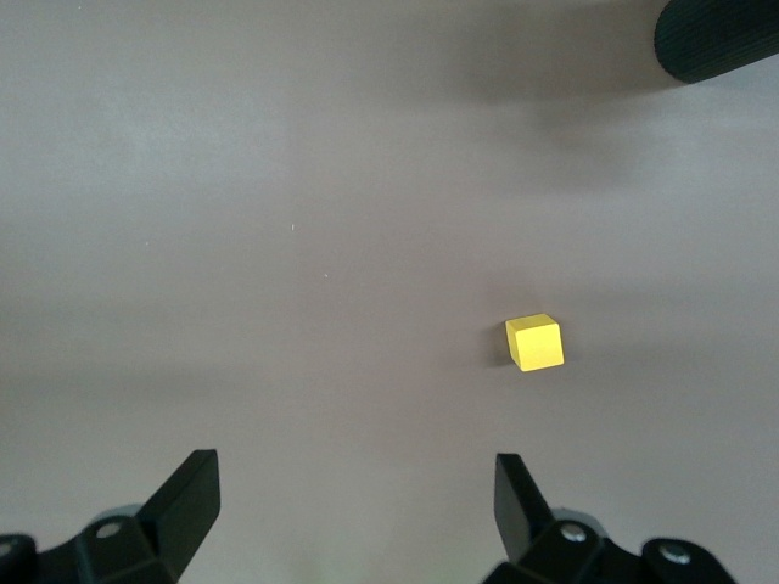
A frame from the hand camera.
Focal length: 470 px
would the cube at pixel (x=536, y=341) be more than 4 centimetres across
yes
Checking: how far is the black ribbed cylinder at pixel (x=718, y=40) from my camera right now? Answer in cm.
Around 41.1 centimetres.
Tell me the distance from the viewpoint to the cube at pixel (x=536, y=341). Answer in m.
Looks like 0.528 metres.
